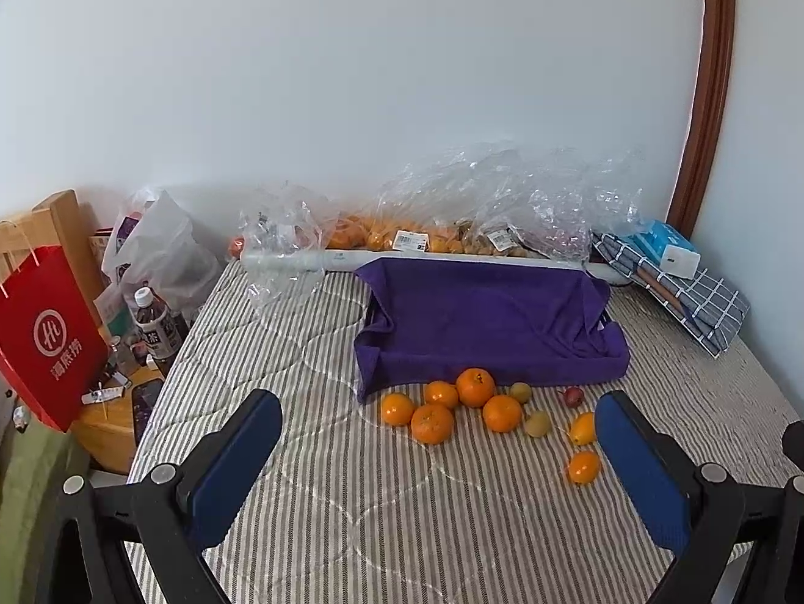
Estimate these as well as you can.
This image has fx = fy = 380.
[request] For the smooth orange seen at [474, 386], is its width over 2 cm? Reply YES or NO.
[reply] YES.
[request] Would you say the yellow-green fruit seen at [522, 391] or the striped bed cover is farther from the camera?
[reply] The yellow-green fruit.
[request] Distance, the yellow-green fruit seen at [522, 391] to the purple towel seen at [535, 325]?
[reply] Around 13.0 cm.
